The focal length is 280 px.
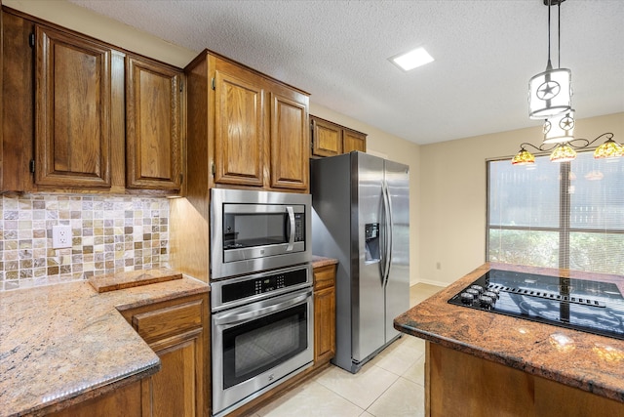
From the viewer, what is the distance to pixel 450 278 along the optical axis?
476 cm

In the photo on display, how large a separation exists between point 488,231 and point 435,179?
1.20m

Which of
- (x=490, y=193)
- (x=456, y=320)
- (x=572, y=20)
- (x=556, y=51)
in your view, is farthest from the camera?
(x=490, y=193)

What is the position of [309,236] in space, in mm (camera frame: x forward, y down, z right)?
(2184, 219, -19)

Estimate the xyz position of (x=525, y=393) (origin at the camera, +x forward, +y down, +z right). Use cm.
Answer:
(101, 66, 77)

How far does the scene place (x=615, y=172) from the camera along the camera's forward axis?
11.4ft

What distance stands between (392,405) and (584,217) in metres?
3.68

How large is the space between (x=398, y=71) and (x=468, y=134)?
265 cm

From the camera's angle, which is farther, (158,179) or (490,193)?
(490,193)

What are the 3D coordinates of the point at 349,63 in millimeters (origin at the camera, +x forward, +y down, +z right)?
(2268, -1163, 302)

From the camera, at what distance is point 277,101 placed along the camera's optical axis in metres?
2.05

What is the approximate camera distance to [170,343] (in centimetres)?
149

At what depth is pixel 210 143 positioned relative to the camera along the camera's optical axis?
1.67 meters

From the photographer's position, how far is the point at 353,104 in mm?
3143

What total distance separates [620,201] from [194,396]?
4955 millimetres

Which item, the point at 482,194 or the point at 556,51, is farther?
the point at 482,194

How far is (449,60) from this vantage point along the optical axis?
2.19 metres

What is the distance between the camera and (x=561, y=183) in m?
3.84

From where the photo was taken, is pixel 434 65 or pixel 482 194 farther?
pixel 482 194

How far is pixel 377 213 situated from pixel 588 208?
320 centimetres

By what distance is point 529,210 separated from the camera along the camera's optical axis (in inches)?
161

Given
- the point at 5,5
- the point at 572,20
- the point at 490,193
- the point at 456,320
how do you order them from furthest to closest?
1. the point at 490,193
2. the point at 572,20
3. the point at 5,5
4. the point at 456,320

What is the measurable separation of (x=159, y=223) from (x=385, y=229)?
186 centimetres
